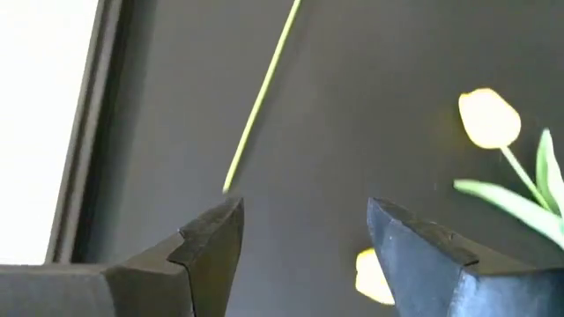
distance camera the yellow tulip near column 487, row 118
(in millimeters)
217 millimeters.
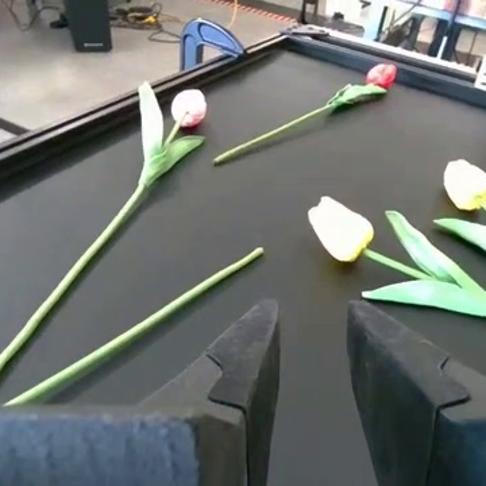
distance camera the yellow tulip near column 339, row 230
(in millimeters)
283 millimeters.
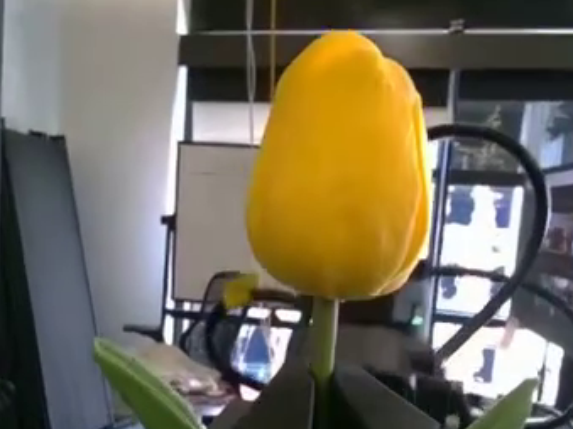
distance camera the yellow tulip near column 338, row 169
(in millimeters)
90 millimeters.
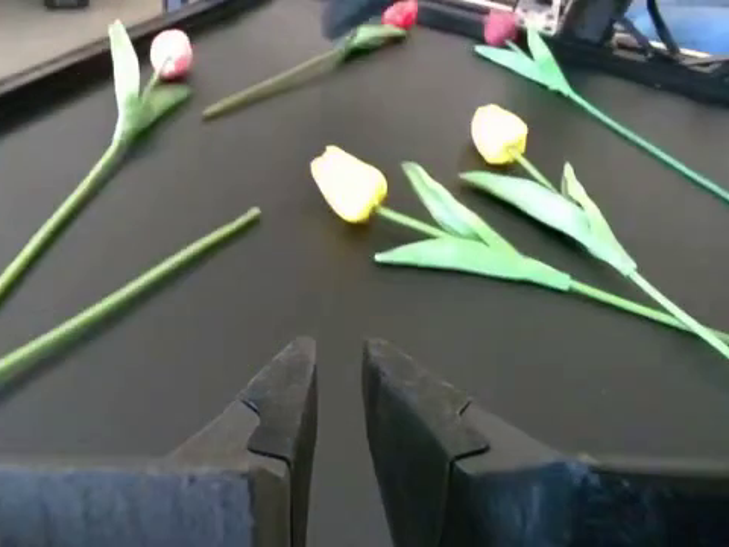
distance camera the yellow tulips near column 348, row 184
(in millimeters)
273 millimeters.
